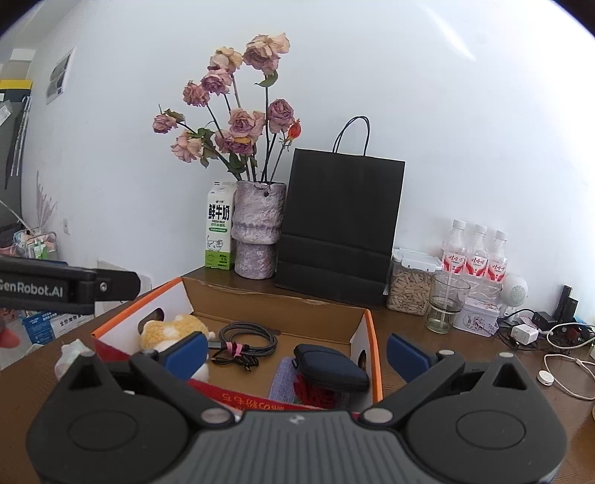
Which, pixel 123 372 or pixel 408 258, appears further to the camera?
pixel 408 258

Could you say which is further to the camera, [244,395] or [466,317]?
[466,317]

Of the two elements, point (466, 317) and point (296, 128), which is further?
point (466, 317)

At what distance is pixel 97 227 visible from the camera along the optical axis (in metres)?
1.052

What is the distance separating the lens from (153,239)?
93.6 centimetres

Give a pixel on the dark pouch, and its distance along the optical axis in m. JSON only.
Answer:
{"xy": [329, 367], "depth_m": 0.278}

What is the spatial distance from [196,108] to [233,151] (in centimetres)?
38.4

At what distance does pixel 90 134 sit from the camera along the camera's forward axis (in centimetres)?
94.4

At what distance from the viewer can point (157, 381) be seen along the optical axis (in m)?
0.067

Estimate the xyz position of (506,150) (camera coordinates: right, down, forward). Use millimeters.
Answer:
(531, -302, 509)

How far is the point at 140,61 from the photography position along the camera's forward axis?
761 mm

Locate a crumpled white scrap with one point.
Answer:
(73,356)

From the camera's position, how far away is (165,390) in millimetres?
63

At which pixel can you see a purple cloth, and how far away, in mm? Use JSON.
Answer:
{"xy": [285, 376], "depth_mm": 357}

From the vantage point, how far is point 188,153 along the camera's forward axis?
554mm

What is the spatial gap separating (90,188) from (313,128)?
1.096 meters

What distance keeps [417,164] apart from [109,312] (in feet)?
2.495

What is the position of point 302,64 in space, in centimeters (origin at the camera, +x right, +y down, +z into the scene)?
(1.3, -56.7, 61.5)

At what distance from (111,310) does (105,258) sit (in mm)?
840

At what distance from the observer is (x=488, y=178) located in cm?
54.9
